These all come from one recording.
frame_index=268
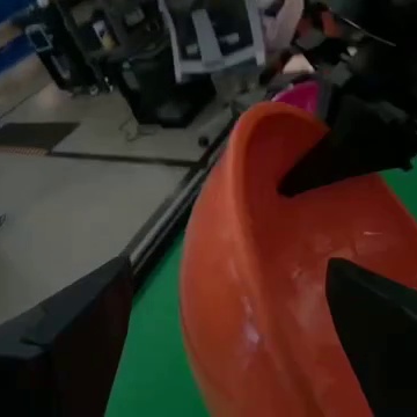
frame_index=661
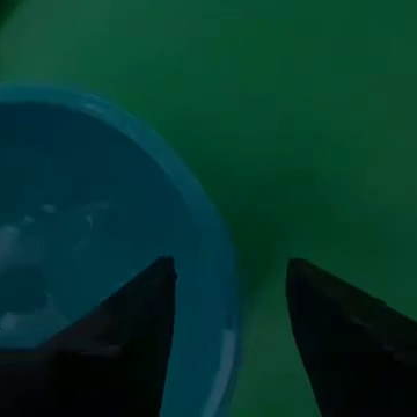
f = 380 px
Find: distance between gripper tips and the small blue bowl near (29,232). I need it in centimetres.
11.1 cm
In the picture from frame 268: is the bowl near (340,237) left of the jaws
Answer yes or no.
No
